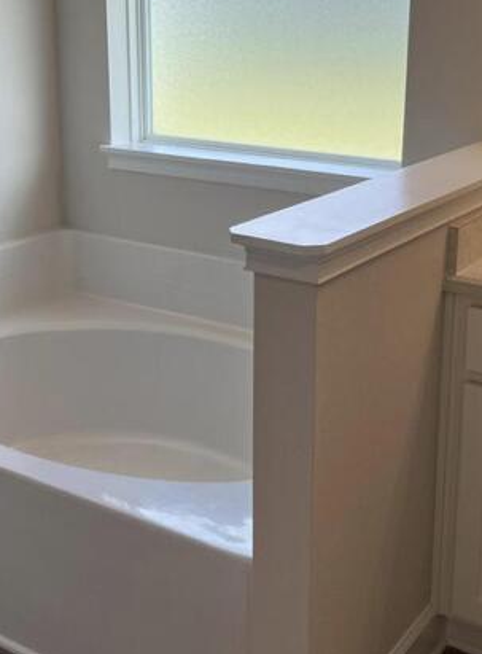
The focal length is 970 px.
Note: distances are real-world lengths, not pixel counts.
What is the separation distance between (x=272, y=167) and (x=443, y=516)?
3.72ft

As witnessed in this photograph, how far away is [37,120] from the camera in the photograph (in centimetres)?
308

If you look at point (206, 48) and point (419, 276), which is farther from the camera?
point (206, 48)

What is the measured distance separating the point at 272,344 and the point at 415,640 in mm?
880

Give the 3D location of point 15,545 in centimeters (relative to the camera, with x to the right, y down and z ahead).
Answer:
(-48, 45, 215)

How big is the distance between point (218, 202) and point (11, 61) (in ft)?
2.54

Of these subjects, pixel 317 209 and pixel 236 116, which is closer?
pixel 317 209

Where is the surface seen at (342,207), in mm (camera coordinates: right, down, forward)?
(178, -209, 1688)

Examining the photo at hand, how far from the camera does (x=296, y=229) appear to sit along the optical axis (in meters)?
1.53

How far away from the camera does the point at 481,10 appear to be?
2275 mm

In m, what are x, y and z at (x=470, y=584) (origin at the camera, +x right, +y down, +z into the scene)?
(0.48, 0.53, 2.10)

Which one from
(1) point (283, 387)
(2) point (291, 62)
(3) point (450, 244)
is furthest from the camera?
(2) point (291, 62)

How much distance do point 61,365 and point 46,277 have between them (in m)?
0.36

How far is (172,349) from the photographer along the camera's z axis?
2949mm

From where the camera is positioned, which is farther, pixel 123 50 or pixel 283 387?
pixel 123 50

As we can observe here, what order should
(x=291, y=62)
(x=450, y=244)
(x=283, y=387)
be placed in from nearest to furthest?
(x=283, y=387) < (x=450, y=244) < (x=291, y=62)

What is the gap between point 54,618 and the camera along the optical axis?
2.13m

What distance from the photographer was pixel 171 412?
297 centimetres

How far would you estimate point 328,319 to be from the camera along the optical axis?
5.06 feet

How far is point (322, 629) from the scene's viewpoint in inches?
67.7

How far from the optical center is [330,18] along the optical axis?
2725mm

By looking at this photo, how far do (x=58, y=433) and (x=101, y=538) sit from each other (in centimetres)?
108

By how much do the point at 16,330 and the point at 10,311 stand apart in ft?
0.54
